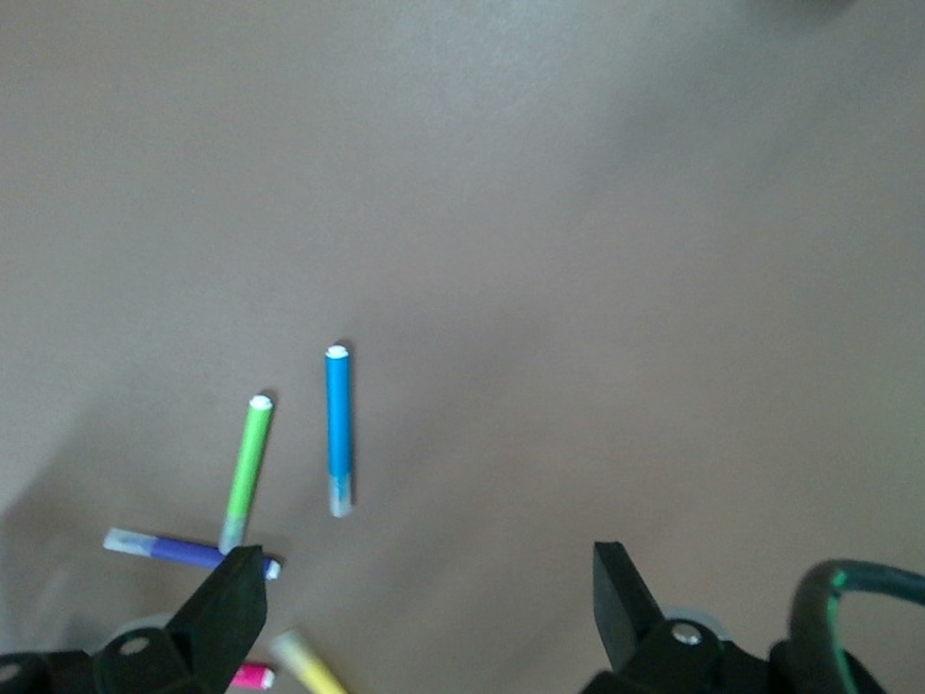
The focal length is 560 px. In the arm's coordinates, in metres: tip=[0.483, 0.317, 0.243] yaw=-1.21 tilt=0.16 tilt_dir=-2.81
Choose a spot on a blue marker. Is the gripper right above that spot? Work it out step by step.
Blue marker: pixel (338, 360)
Where the gripper would land: (448, 340)
Error right in the image ≈ -0.076 m
Error up in the image ≈ -0.009 m
Image right, in the arm's axes = (cos(yaw), sin(yaw)) = (cos(-1.21), sin(-1.21)) = (0.353, -0.936)
Image up, in the arm's axes = (-sin(yaw), cos(yaw)) = (0.936, 0.353)
Move = error right × image right + error up × image up = -0.076 × (0.353, -0.936) + (-0.009) × (0.936, 0.353) = (-0.035, 0.068) m
New position = tip + move = (0.483, 0.317) + (-0.035, 0.068) = (0.448, 0.385) m
Length of the move = √((-0.035)² + 0.068²) = 0.076 m
Lined up (within 0.02 m)? 0.076 ≥ 0.02, so no
